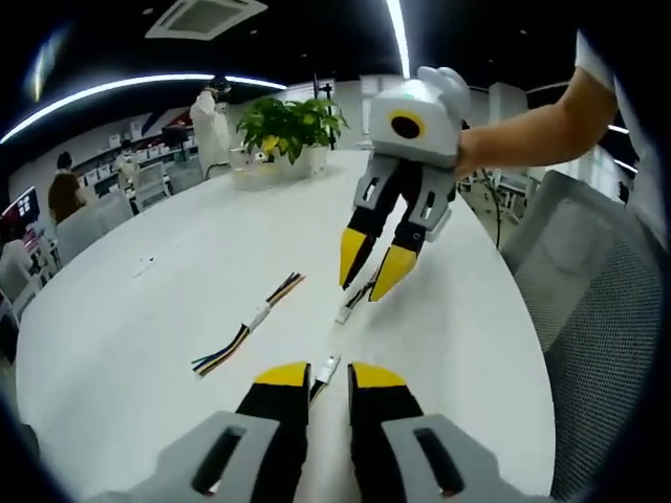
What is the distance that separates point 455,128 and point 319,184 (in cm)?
55.4

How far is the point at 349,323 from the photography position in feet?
0.65

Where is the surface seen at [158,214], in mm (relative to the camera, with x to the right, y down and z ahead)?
(-614, -162, 592)

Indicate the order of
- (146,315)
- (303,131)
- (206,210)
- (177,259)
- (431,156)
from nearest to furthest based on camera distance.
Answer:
(431,156) < (146,315) < (177,259) < (206,210) < (303,131)

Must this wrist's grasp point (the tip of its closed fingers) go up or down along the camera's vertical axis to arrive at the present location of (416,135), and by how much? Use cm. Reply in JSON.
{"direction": "up", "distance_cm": 14.4}

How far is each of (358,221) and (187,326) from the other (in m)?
0.20

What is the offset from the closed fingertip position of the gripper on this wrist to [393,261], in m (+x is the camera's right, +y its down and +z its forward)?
(0.048, -0.050, 0.038)

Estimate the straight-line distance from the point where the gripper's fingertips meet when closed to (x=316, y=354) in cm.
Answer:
5.4

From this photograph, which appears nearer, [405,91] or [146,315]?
[405,91]

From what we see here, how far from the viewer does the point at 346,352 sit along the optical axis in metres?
0.17

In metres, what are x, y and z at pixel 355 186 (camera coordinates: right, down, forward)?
(0.067, -0.217, 0.621)

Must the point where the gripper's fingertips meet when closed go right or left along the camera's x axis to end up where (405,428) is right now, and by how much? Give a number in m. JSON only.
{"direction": "right", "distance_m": 0.024}

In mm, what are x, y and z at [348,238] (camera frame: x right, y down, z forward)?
(13, -18, 180)

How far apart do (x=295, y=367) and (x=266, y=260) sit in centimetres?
21.2

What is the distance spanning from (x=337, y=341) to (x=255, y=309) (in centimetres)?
9.0

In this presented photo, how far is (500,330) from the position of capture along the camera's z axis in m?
0.17

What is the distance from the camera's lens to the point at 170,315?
20.3 cm

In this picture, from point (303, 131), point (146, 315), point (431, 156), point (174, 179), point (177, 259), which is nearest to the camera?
point (431, 156)

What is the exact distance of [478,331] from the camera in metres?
0.17

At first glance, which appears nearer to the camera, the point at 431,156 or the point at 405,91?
the point at 405,91

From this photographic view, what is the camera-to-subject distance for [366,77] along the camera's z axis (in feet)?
12.65

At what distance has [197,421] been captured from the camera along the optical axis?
0.11 meters

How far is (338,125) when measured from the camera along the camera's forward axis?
0.68 m

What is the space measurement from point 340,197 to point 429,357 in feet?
1.44

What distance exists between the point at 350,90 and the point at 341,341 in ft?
18.91

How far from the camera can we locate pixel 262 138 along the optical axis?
61.0 cm

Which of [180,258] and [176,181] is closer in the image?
[180,258]
